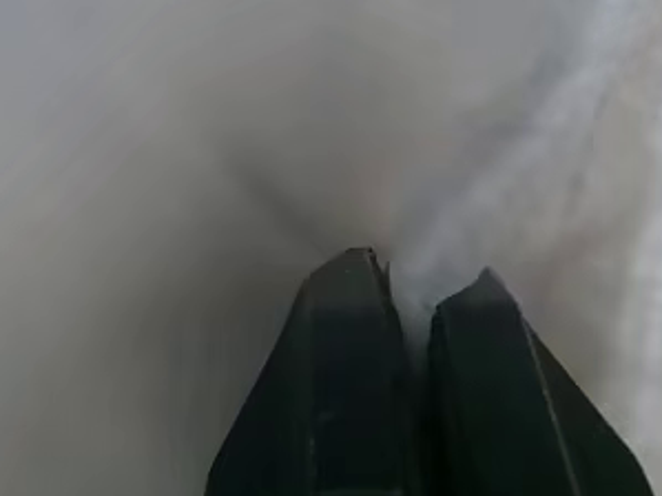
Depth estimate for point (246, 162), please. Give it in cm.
10.1 centimetres
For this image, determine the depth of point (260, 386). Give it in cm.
6.8 centimetres
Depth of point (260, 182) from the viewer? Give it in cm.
10.0 centimetres
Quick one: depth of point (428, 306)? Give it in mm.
79 millimetres
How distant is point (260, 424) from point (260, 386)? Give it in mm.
4 millimetres
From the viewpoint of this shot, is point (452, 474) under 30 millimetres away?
No
